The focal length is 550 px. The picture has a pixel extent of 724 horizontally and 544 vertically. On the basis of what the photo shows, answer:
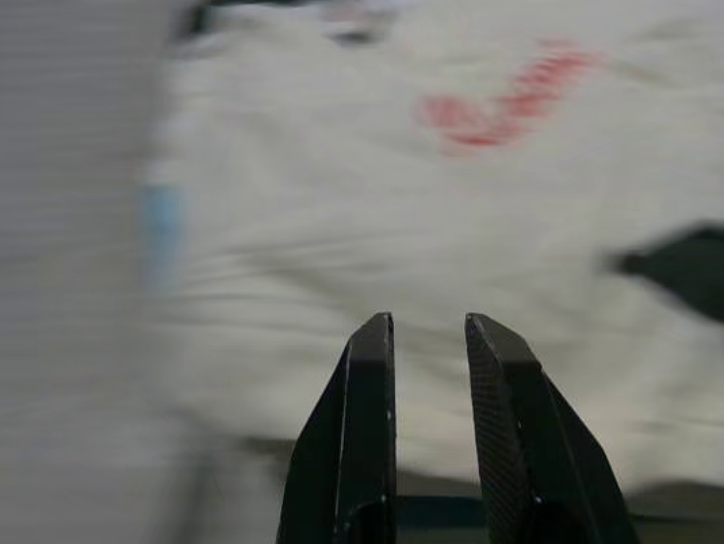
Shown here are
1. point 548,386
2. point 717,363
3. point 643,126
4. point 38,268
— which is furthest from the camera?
point 38,268

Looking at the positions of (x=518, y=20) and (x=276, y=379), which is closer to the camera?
(x=276, y=379)

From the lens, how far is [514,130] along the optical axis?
0.328 metres

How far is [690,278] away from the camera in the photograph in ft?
0.930

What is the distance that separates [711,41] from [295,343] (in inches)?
13.53

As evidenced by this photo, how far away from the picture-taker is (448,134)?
1.070 ft

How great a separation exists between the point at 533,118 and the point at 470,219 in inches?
3.52

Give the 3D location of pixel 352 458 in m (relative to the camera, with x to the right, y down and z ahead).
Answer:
(-0.001, 0.024, 0.071)

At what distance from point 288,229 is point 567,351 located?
15.7 cm

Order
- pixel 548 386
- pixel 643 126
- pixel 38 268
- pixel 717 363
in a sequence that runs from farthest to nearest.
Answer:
pixel 38 268, pixel 643 126, pixel 717 363, pixel 548 386

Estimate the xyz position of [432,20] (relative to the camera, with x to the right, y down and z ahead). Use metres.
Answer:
(0.048, -0.173, 0.373)

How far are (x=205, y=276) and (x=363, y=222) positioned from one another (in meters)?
0.090

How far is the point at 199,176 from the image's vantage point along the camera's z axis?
33.7 centimetres

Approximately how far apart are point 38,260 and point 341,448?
0.921 meters

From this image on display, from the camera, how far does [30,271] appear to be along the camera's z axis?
0.853 meters

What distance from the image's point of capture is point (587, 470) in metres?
0.070

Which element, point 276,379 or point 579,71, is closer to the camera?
point 276,379

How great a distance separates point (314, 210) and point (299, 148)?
47mm

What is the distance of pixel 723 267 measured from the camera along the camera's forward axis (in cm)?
28.5

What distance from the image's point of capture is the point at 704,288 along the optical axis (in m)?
0.282

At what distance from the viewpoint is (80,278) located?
0.855 metres

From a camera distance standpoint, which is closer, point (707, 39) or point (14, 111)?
point (707, 39)

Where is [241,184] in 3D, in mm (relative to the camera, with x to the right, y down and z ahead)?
(-69, -51, 321)
